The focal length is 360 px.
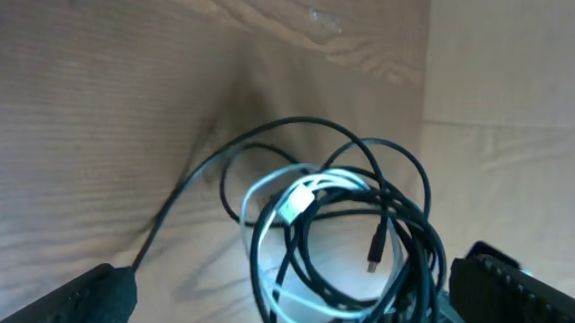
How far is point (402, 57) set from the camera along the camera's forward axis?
705 millimetres

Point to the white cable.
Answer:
[300,197]

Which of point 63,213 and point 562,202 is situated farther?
point 562,202

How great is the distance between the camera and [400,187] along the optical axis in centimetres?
77.9

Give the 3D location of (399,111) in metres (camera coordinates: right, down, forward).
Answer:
(0.224, -0.101, 0.719)

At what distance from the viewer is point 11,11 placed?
0.183 meters

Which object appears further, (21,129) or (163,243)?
(163,243)

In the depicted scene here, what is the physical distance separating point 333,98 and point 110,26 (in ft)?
1.020

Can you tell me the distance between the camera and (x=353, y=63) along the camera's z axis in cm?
52.5

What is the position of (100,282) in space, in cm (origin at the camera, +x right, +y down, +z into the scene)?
(-4.5, 2.9, 8.8)

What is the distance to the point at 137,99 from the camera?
246 mm

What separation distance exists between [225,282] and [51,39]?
0.798ft

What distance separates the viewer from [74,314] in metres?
0.078

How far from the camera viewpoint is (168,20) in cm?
25.9

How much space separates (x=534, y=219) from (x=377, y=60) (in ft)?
1.630

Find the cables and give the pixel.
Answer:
(334, 226)

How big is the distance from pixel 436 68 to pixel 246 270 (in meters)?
0.697

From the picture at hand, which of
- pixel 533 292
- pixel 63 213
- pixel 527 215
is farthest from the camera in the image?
pixel 527 215

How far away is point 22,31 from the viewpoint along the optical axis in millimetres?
187
